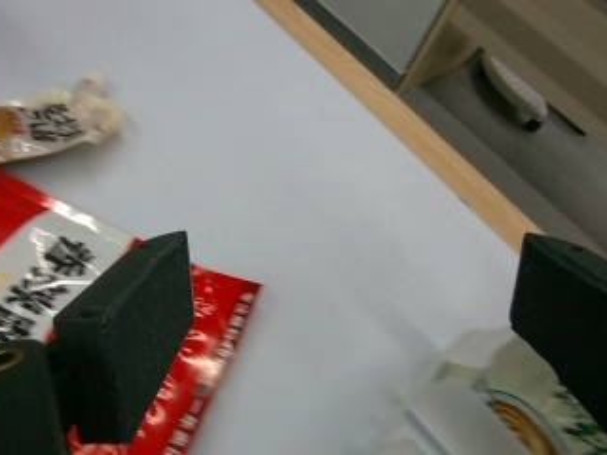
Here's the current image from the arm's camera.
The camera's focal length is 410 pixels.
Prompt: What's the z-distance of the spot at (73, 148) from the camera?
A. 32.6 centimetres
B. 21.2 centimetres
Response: A

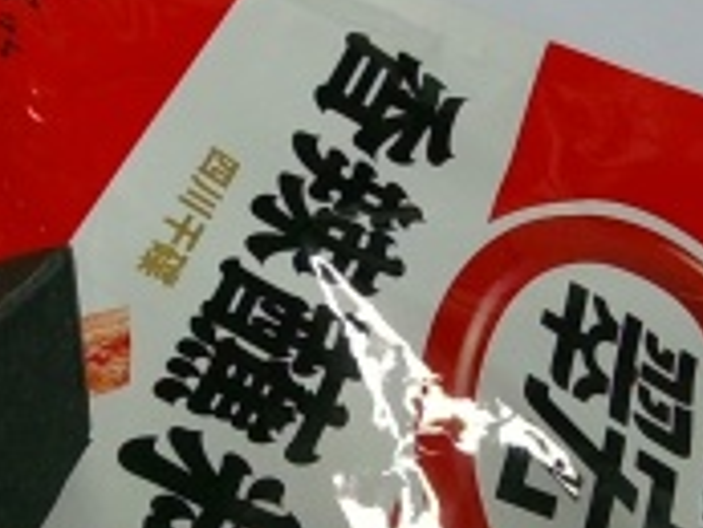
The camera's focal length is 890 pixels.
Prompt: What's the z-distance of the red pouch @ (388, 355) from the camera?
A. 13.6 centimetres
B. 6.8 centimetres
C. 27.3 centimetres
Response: A

